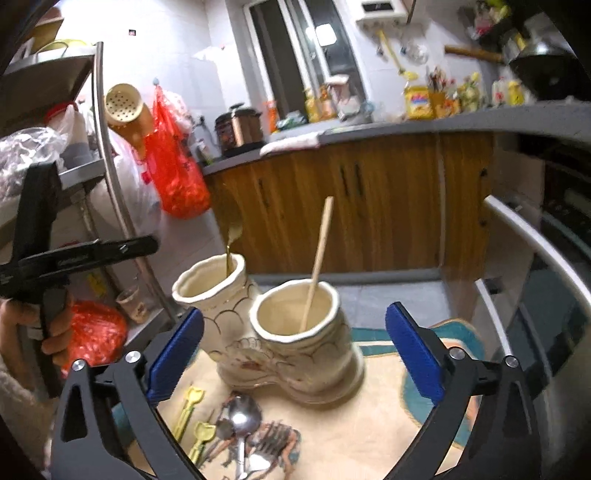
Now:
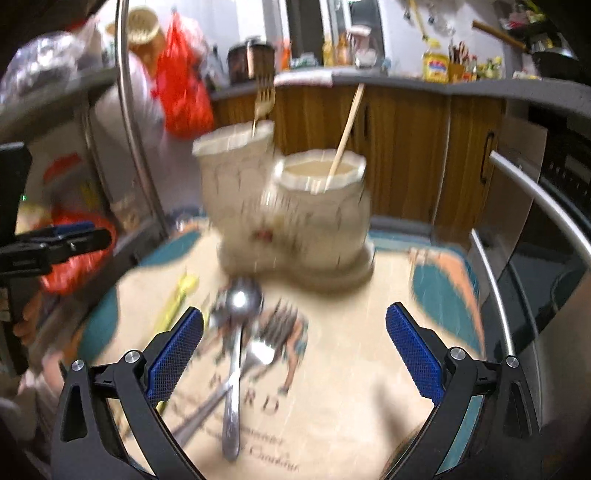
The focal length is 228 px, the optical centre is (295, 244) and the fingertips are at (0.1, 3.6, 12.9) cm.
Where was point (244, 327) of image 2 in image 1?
[246, 440]
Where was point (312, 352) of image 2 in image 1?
[305, 459]
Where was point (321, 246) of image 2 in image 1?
[304, 377]
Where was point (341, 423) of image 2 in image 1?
out of view
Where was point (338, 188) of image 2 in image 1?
[310, 335]
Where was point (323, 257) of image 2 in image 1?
[308, 384]
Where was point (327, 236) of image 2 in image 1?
[307, 371]
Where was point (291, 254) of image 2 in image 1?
[281, 379]
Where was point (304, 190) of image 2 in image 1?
[278, 340]
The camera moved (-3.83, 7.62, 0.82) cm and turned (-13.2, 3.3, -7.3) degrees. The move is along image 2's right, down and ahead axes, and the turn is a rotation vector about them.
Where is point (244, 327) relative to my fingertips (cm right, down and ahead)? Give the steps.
Match in image 1: (246, 440)
Lens distortion: too large to triangulate
Depth ≈ 20.3 cm
Right of the camera ≈ -4.9 cm
Down from the camera ≈ 8.0 cm
From the fingertips = (right, down, depth) − fingertips = (-4.9, 8.0, 20.3) − (0.1, 3.6, 12.9) = (-5.0, 4.4, 7.4) cm
Would closing now pinch that exact spot? no
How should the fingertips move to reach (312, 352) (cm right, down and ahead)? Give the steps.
Match in image 1: (305, 459)
Lens distortion: too large to triangulate
Depth ≈ 17.7 cm
Right of the camera ≈ 1.4 cm
Down from the camera ≈ 9.1 cm
From the fingertips = (right, down, depth) − fingertips = (1.4, 9.1, 17.7) − (0.1, 3.6, 12.9) = (1.3, 5.5, 4.8) cm
Would closing now pinch that exact spot? no
